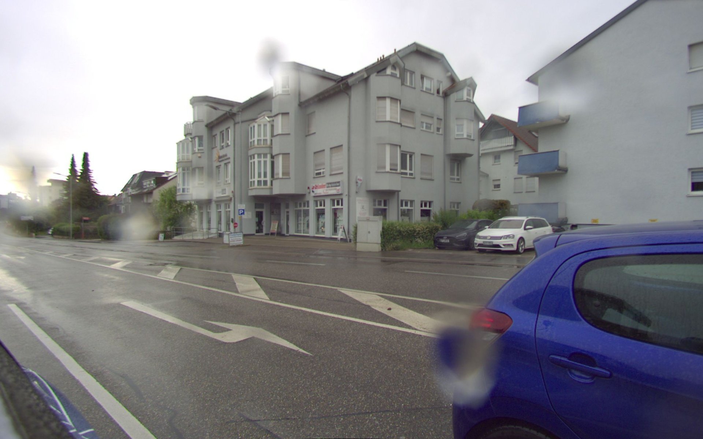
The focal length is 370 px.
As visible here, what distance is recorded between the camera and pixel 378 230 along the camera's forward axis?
16.2 metres

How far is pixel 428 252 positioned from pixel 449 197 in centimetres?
1289

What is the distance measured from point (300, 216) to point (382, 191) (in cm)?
938

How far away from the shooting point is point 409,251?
16.6 m

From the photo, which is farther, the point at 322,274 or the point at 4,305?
the point at 322,274

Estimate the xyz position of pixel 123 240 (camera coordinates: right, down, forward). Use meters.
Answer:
(-22.87, 2.18, 37.52)

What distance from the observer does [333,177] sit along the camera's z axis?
2336 centimetres

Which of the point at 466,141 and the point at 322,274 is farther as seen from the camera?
the point at 466,141

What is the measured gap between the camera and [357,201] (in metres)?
22.2

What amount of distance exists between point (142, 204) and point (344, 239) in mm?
45272

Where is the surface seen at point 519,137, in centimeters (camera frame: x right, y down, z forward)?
(1758, -800, 3713)

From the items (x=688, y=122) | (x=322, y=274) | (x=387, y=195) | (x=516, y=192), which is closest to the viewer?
(x=322, y=274)

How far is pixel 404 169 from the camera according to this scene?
26.9 m

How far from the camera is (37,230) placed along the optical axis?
7512 centimetres

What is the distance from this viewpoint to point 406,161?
26.8 meters

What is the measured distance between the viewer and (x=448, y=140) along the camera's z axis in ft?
89.2

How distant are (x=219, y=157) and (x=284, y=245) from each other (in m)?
13.3

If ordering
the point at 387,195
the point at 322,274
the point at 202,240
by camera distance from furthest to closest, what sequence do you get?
the point at 202,240 → the point at 387,195 → the point at 322,274

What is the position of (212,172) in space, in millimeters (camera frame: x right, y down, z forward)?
(-12036, -3968, 32872)

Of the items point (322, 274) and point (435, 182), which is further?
point (435, 182)

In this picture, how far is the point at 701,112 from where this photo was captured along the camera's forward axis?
1556 cm

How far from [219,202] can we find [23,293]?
23.8m

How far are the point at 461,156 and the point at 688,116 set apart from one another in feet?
45.1
